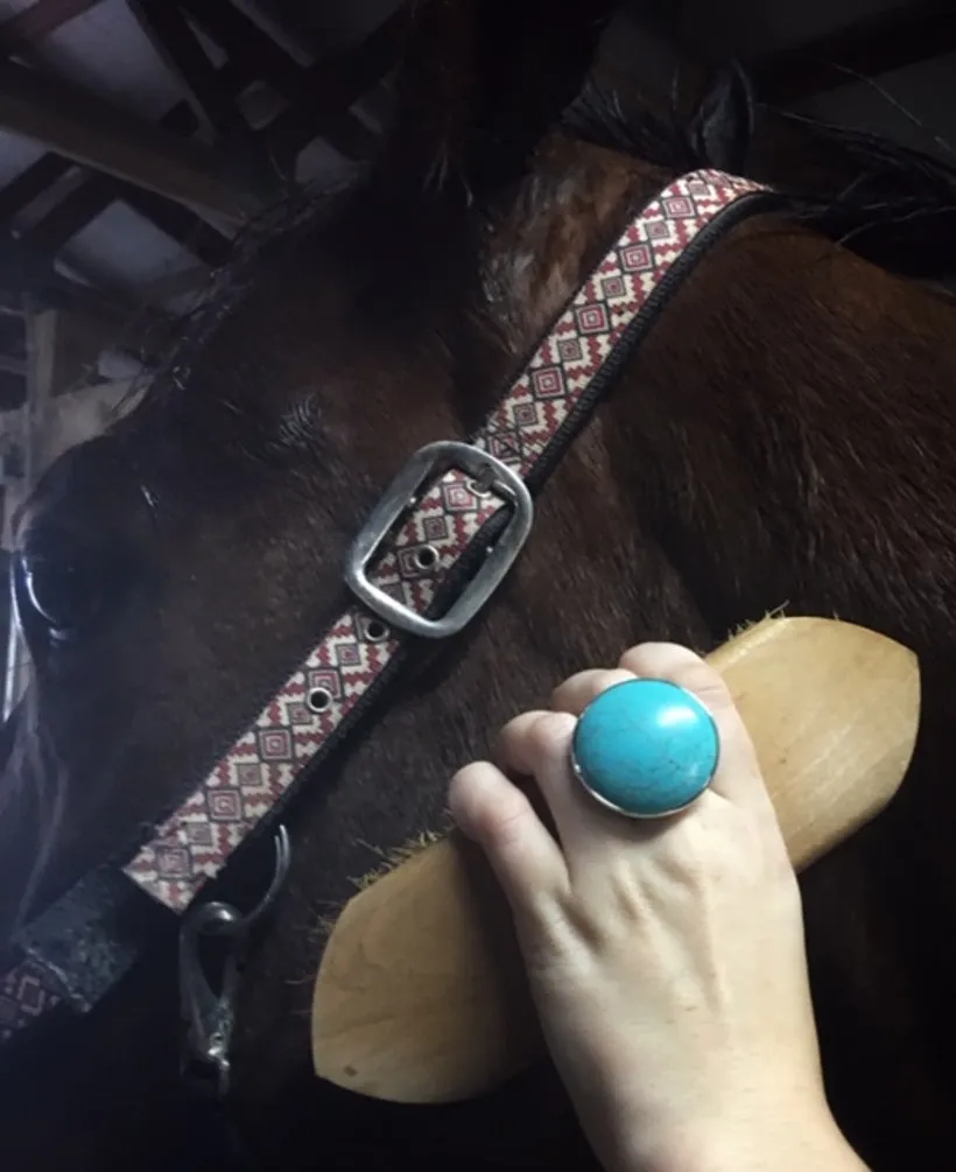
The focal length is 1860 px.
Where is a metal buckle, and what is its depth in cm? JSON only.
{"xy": [407, 502], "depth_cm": 49.8}
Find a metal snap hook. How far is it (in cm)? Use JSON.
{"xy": [194, 976], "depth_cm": 51.4}
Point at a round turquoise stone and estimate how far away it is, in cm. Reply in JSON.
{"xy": [646, 748], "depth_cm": 40.5}
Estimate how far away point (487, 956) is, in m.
0.46
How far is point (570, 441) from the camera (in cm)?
49.4
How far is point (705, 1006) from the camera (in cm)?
39.9
